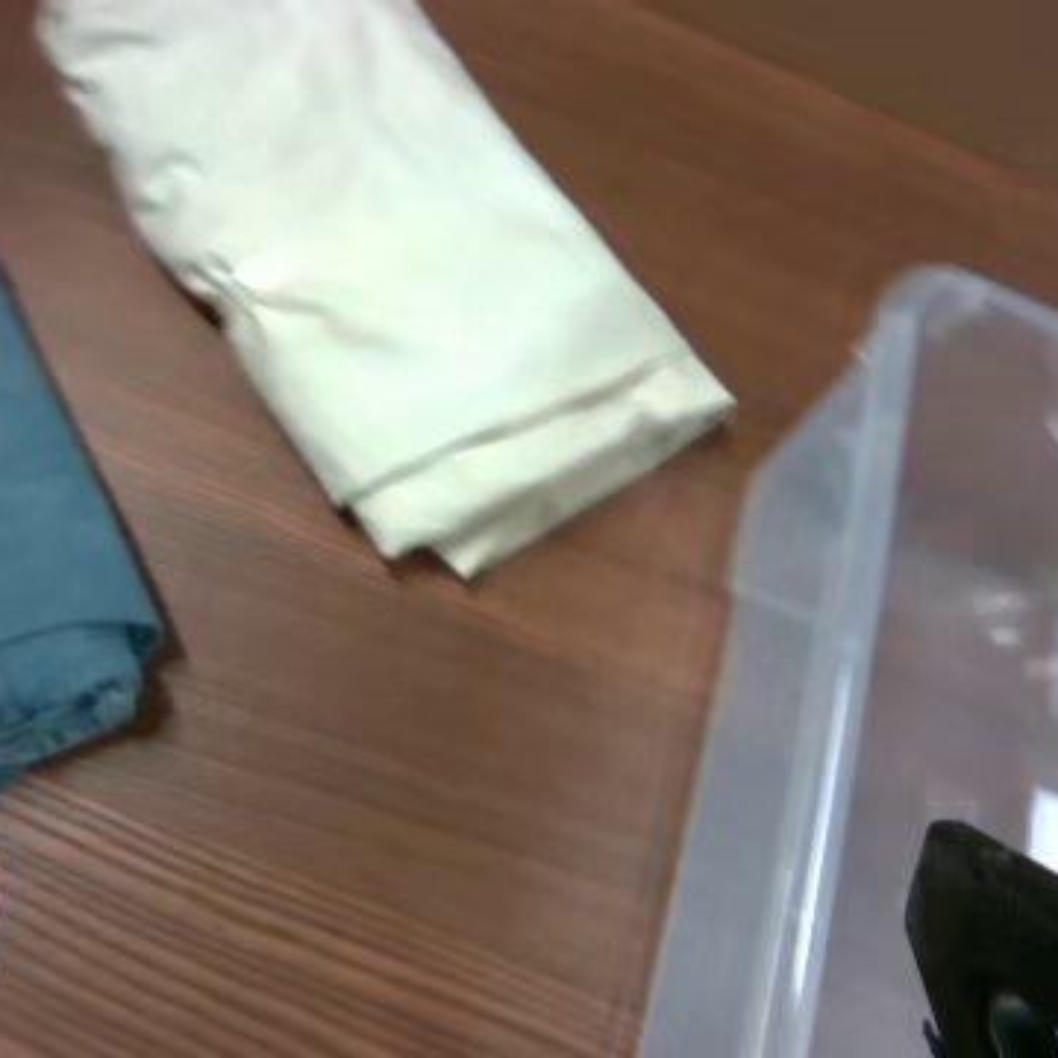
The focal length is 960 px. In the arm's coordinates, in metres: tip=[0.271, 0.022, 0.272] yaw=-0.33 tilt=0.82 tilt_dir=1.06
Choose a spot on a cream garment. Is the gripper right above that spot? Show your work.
Cream garment: at (486, 383)
Spot straight below the gripper: (305, 875)
Gap right in the image ~ 0.059 m
Gap up in the image ~ 0.192 m
Image right, in the arm's axes = (cos(yaw), sin(yaw)) = (cos(-0.33), sin(-0.33)) = (0.946, -0.324)
Image up, in the arm's axes = (-sin(yaw), cos(yaw)) = (0.324, 0.946)
Move = gap right * image right + gap up * image up = 0.059 * (0.946, -0.324) + 0.192 * (0.324, 0.946) = (0.118, 0.163) m
Target = tip + move = (0.271, 0.022) + (0.118, 0.163) = (0.389, 0.185) m
Length of the move = sqrt(0.118**2 + 0.163**2) = 0.201 m
Lined up (within 0.02 m)? 0.201 >= 0.02, so no
